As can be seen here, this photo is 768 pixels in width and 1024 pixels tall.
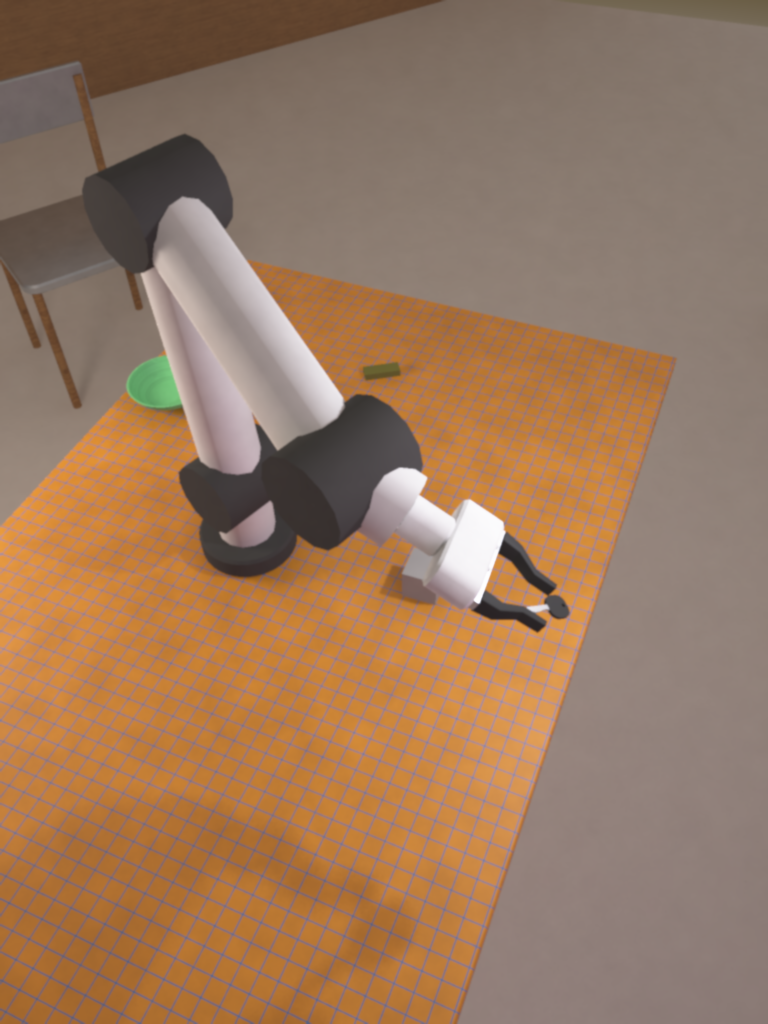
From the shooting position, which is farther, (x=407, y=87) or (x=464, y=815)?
(x=407, y=87)

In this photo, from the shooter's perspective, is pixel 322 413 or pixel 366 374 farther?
pixel 366 374

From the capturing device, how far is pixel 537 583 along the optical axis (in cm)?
90.0

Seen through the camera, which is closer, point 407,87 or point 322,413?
point 322,413

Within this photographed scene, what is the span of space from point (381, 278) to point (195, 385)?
7.885ft

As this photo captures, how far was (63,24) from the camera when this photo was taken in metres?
4.16

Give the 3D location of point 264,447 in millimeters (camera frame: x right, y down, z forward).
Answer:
(-158, -85, 1193)

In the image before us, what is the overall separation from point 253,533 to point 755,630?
154.1 cm

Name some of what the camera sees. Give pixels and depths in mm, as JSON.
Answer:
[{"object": "key", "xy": [553, 607], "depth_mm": 886}]

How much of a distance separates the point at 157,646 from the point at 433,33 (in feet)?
15.22

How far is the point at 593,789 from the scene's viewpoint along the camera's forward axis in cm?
200.7

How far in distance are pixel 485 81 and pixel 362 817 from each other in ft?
13.98

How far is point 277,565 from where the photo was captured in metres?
1.28

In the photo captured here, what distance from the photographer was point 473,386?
153.9 centimetres

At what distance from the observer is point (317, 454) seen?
80.6 cm

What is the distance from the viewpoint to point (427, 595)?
1226 mm

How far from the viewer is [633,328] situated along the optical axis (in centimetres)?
311.5

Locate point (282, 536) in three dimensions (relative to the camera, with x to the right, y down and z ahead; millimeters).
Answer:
(-143, 35, 1278)
